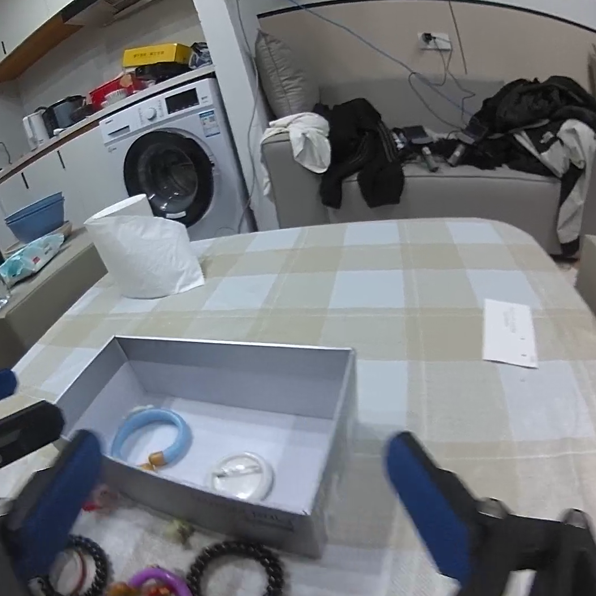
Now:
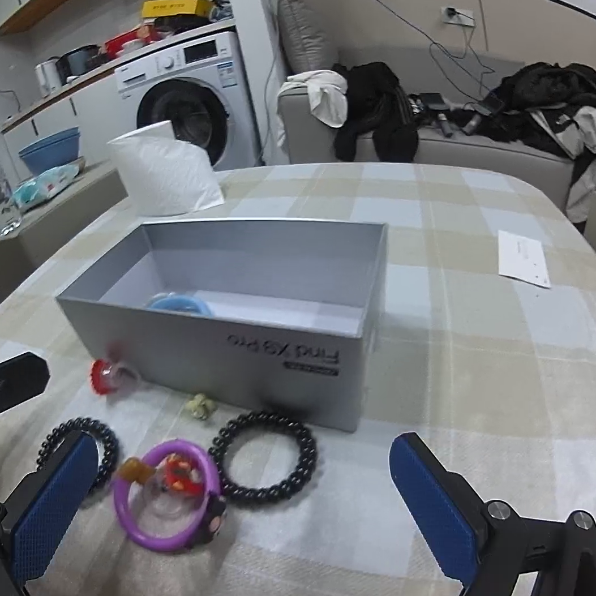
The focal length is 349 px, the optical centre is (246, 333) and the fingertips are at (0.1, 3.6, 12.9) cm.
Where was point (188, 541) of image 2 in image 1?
out of view
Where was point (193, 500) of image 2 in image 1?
out of view
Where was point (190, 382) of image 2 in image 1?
[167, 509]
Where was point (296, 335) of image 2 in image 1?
[249, 504]
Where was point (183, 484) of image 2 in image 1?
out of view
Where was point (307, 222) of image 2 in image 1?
[275, 347]
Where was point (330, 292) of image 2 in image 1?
[303, 406]
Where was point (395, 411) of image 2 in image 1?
[362, 532]
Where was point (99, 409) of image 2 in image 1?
[88, 525]
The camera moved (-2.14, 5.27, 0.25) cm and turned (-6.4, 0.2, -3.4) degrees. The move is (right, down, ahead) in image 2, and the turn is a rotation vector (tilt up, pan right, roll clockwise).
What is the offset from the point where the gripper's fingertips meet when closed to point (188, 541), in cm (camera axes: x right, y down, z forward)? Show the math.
Same point in image 1: out of view, so can't triangulate
Depth ≈ 12.8 cm
Right of the camera ≈ -2.5 cm
Down from the camera ≈ 8.9 cm
From the fingertips = (right, down, depth) - fingertips = (-2.5, 8.9, 12.8) - (0.1, 3.6, 12.9) = (-2.6, 5.3, -0.1) cm
Between the fingers? no
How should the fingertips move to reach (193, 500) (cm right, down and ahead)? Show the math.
Same point in image 1: out of view, so can't triangulate
Depth ≈ 14.9 cm
Right of the camera ≈ -2.5 cm
Down from the camera ≈ 7.8 cm
From the fingertips = (right, down, depth) - fingertips = (-2.5, 7.8, 14.9) - (0.1, 3.6, 12.9) = (-2.6, 4.2, 2.0) cm
Between the fingers? no
